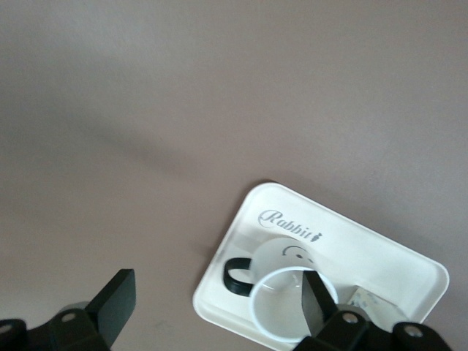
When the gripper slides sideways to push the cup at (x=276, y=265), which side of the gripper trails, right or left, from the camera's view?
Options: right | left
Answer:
left
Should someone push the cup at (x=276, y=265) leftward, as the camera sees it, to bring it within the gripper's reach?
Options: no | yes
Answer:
yes
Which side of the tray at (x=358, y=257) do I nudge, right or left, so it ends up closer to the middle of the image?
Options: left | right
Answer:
right
